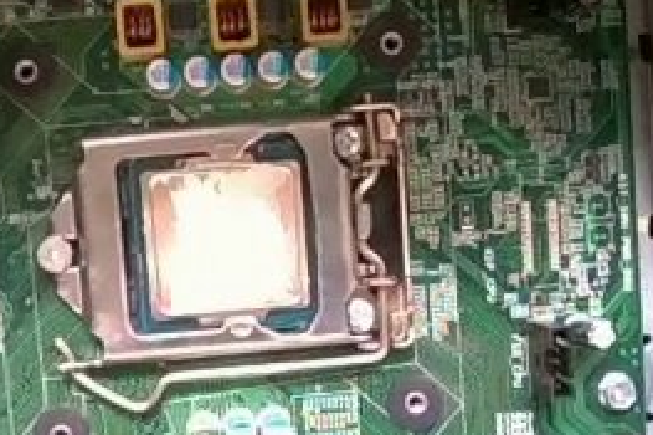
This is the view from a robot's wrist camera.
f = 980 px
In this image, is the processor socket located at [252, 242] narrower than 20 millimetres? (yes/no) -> no
